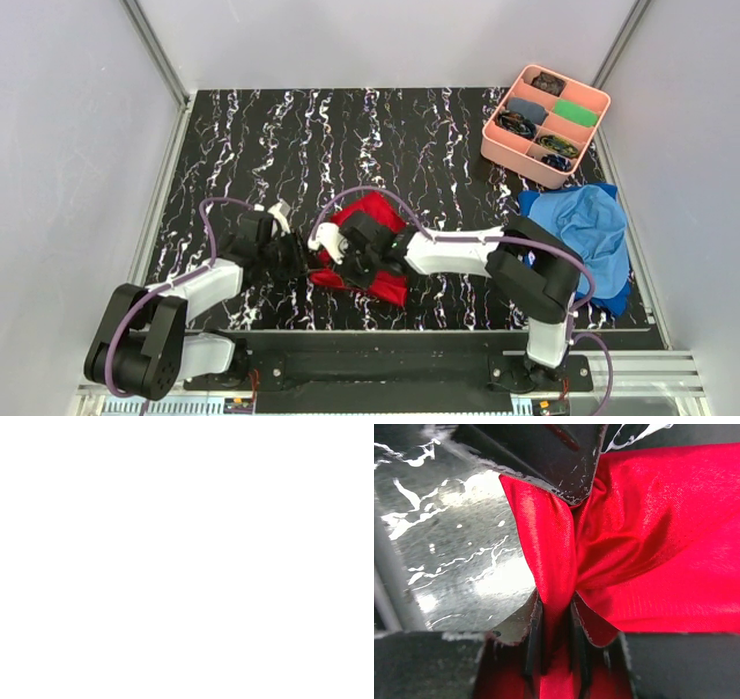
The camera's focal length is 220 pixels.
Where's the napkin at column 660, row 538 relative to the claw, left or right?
Right
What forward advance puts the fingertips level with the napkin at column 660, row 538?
0.018 metres
